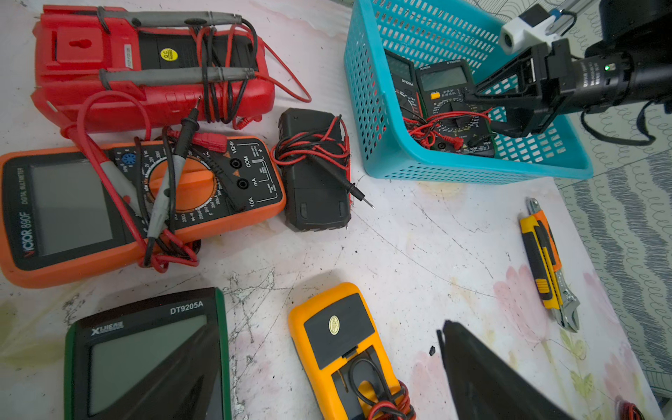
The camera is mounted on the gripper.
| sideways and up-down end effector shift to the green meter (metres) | 0.119 to the left / 0.061 down |
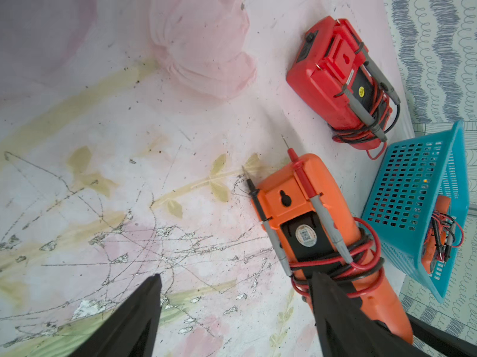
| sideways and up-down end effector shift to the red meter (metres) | 0.110 to the right / 0.076 up |
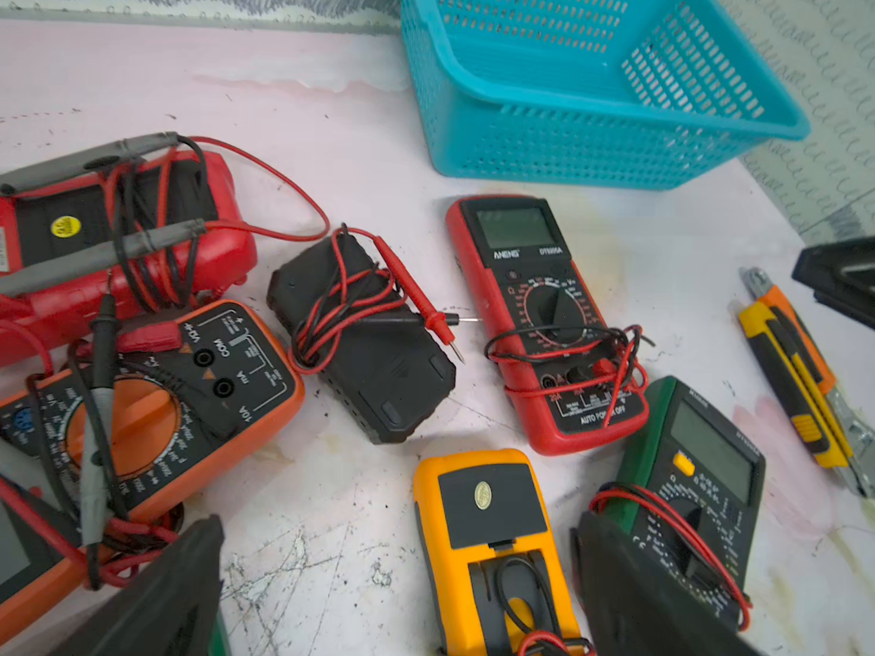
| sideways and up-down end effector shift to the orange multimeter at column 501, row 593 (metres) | 0.049 to the right / 0.113 down |
